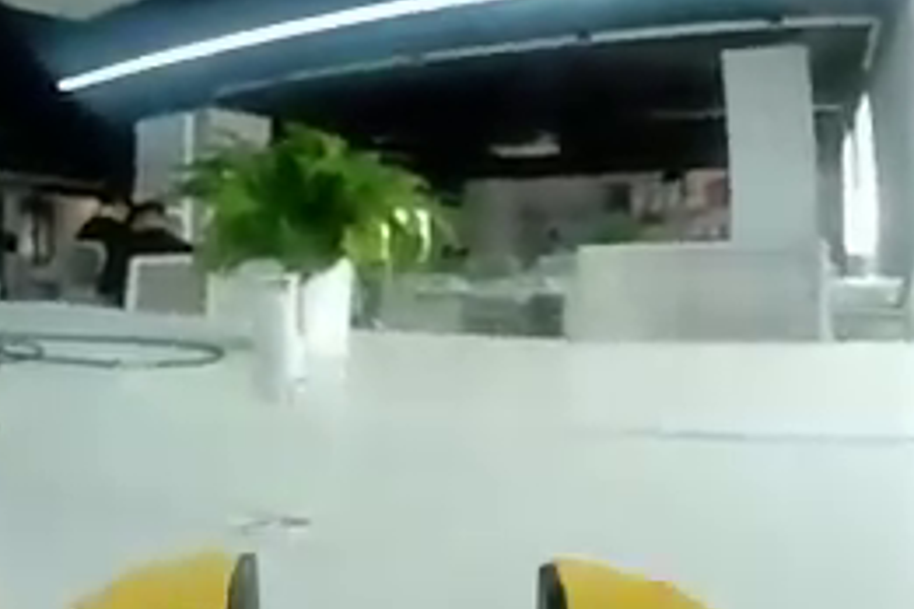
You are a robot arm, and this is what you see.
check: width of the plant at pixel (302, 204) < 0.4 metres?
yep
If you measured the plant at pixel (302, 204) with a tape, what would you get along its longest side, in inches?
Roughly 12.4 inches at its longest.
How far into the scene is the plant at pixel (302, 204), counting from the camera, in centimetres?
Close to 94.6 centimetres.
